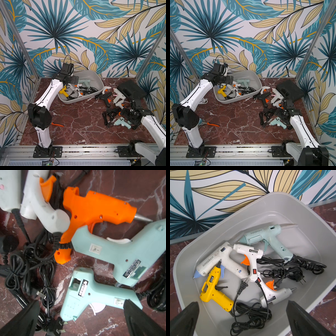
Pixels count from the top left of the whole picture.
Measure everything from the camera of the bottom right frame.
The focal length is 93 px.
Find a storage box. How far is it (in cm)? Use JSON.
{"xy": [318, 227], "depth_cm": 30.5}
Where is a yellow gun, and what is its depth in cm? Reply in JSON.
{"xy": [213, 289], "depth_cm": 29.8}
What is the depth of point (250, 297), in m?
0.314
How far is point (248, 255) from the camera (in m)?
0.308
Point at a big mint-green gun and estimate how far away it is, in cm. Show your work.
Position in the image: (268, 237)
Opposite edges: (264, 252), (275, 224)
Span in the image = √((275 - 264)² + (252 - 224)²) = 30 px
Real span ≈ 11.0 cm
Depth = focal length × real span / span in the image = 93 × 11.0 / 30 = 34.1 cm
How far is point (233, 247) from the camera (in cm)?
32.3
